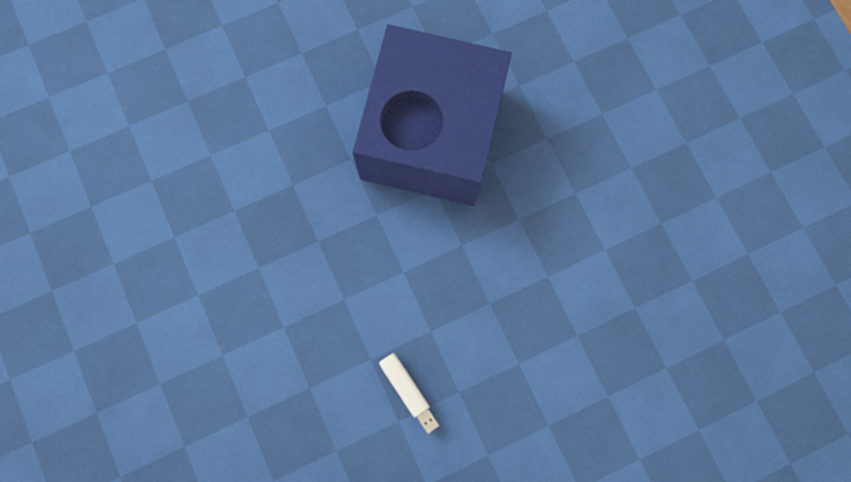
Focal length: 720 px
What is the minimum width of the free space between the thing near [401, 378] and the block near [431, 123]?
around 10.2 centimeters
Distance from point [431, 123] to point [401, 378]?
around 15.2 centimeters
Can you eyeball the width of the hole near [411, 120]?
around 3.6 centimeters
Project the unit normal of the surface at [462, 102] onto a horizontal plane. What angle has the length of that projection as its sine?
around 0 deg
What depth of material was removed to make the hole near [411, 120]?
around 1.3 centimeters
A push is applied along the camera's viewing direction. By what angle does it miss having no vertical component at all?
around 79 deg
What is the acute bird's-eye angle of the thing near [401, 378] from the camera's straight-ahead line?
around 37 deg
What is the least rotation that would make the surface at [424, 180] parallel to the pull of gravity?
around 0 deg
